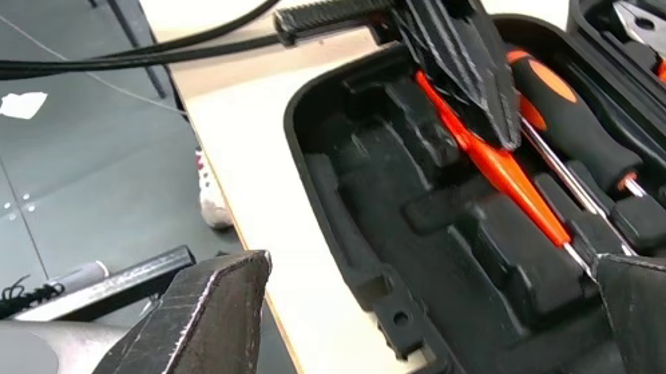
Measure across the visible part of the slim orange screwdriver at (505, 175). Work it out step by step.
Physical size ≈ 1.3 cm
Opposite edges: (494, 185), (518, 164)
Apparent size = sqrt((518 - 494)^2 + (185 - 164)^2) = 32 px
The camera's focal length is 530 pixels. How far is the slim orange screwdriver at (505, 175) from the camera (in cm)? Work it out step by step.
Depth = focal length * physical size / apparent size = 530 * 1.3 / 32 = 21.5 cm
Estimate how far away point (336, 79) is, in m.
0.230
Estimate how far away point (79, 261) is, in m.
1.031
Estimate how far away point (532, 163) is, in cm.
22.4
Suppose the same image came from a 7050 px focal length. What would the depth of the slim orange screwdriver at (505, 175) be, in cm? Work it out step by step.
Depth = focal length * physical size / apparent size = 7050 * 1.3 / 32 = 286.4 cm
